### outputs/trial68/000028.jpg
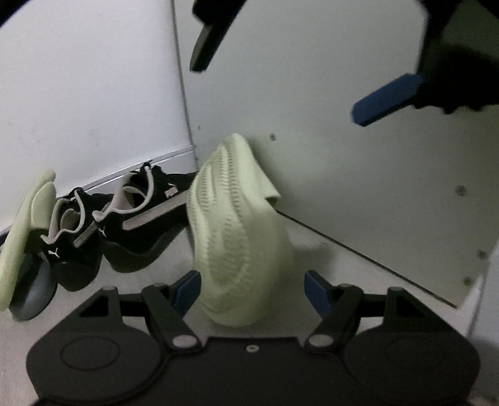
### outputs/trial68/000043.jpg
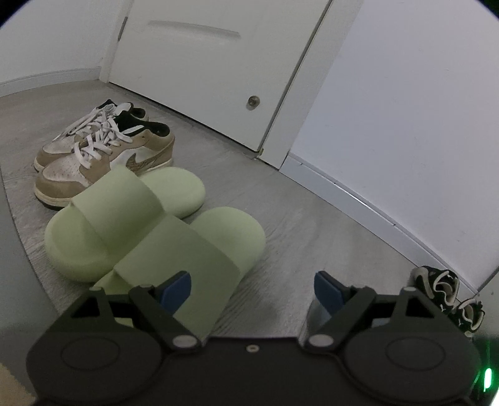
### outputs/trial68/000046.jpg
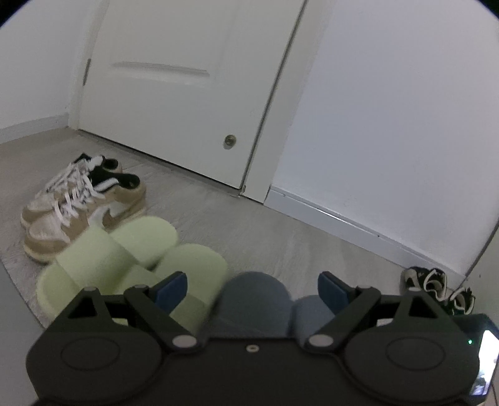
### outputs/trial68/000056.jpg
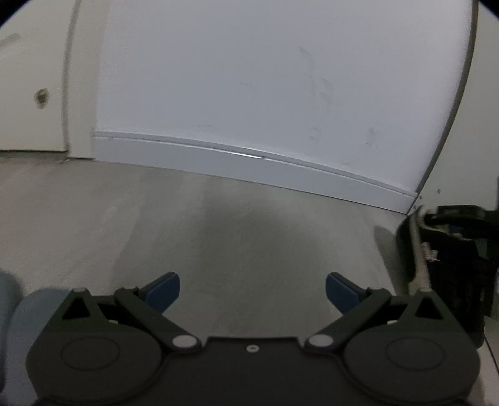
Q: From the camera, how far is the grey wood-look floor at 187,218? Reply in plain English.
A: Roughly 25.9 cm.
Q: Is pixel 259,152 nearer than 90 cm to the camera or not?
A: Yes.
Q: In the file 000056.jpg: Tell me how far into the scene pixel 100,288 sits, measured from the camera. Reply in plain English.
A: 15.8 cm or so.
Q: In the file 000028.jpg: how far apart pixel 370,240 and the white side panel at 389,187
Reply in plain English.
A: 6.3 cm
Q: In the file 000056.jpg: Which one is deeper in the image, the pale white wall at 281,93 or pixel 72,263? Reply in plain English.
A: The pale white wall at 281,93 is the more distant one.
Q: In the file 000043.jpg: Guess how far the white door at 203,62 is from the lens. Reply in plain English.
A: Around 54.2 cm.
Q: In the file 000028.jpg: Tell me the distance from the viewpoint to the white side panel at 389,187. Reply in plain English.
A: The depth is 18.2 cm.
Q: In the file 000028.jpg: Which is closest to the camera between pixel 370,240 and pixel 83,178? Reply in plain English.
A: Pixel 370,240 is closest.
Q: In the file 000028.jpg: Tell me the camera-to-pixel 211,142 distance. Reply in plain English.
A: Somewhere near 41.5 cm.
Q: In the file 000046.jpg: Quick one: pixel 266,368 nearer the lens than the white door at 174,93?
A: Yes.
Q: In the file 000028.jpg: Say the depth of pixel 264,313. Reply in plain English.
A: Maybe 18.2 cm.
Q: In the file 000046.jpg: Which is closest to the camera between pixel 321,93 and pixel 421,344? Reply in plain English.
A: Looks like pixel 421,344.
